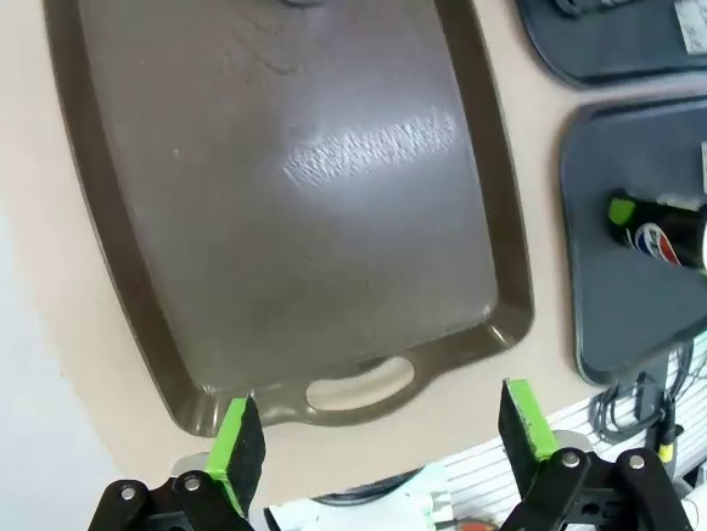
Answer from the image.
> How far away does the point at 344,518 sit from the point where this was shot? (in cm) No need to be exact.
The distance between the lens and the point at 344,518 is 50 cm.
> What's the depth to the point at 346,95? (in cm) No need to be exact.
Relative to the camera, the point at 346,95 sits at a depth of 28 cm.
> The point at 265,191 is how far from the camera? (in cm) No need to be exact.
The point at 265,191 has a depth from the camera of 29 cm.
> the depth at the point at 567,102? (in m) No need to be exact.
The camera is separated from the point at 567,102 by 0.31 m.
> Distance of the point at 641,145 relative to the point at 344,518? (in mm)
The distance separating the point at 344,518 and the point at 641,145 is roughly 541 mm.
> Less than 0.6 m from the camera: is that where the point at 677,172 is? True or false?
True.
